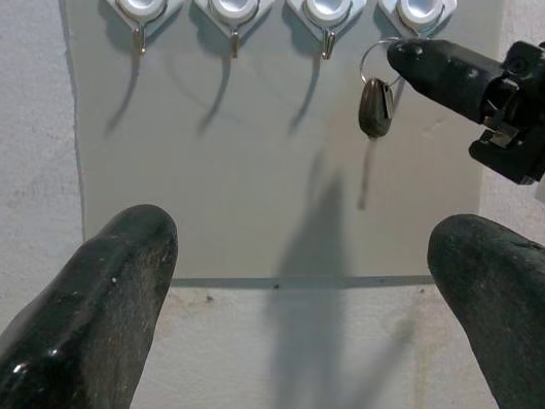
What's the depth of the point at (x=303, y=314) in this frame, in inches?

13.2 inches.

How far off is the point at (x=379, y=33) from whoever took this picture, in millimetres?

281 millimetres.

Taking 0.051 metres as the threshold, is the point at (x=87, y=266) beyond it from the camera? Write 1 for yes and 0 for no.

1

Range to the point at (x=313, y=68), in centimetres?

28.5 centimetres.

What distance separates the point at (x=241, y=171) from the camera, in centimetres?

30.2 centimetres.

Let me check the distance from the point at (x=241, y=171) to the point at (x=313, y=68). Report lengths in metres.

0.088 metres.

